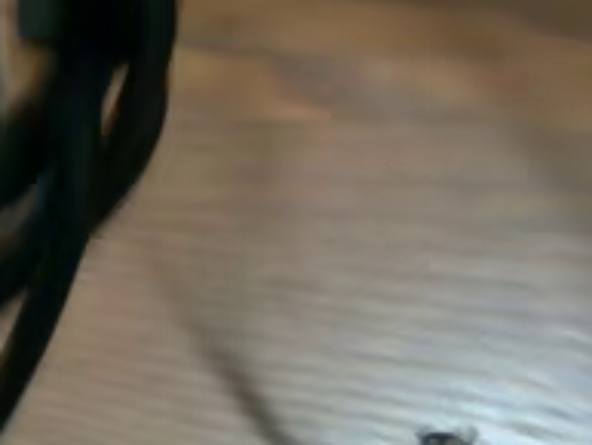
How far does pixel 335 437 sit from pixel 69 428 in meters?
0.06

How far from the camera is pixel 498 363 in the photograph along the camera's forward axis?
0.18m

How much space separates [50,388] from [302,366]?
0.06 meters

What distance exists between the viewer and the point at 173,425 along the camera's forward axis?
209mm

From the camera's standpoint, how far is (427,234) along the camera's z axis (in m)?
0.18

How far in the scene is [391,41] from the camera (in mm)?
183

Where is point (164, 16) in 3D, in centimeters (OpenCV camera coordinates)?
(-2.7, -4.2, 20.0)

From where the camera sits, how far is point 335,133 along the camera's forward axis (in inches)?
7.43

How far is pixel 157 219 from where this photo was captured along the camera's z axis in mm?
205

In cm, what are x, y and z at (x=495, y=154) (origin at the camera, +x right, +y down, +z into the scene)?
(3.3, -1.2, 17.8)

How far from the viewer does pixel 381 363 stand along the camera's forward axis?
0.623 ft

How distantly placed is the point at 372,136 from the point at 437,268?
26 millimetres

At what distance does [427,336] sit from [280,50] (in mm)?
59

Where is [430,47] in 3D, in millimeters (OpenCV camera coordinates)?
(23, -31, 180)

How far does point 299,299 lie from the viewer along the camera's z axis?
0.20 metres

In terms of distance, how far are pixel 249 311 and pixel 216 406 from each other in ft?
0.07

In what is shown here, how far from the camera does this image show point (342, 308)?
0.19 metres
